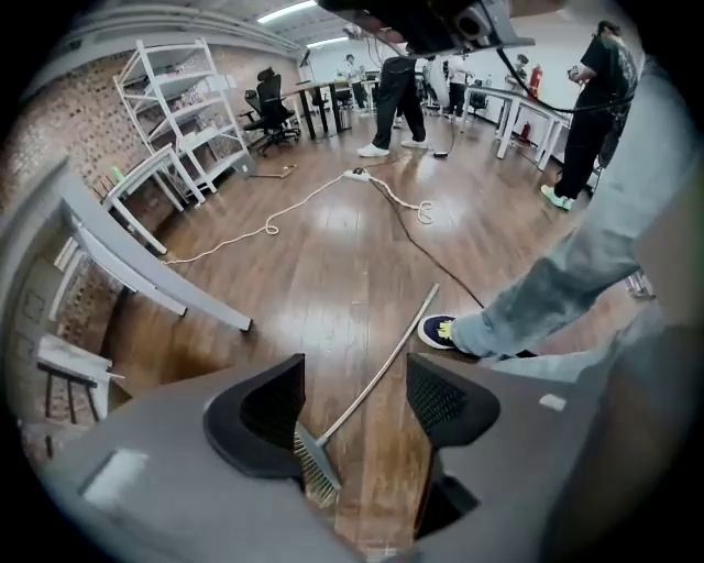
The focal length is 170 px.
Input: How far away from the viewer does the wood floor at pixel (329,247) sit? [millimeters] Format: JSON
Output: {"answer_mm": 773}
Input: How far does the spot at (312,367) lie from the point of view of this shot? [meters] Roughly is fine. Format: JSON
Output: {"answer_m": 0.50}
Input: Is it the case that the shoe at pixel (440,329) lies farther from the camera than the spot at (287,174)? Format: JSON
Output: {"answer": false}
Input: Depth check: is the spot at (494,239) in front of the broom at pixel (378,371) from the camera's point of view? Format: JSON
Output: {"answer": false}
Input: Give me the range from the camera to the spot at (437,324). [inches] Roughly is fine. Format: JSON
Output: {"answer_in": 19}
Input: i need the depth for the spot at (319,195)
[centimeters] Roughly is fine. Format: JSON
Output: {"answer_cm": 104}
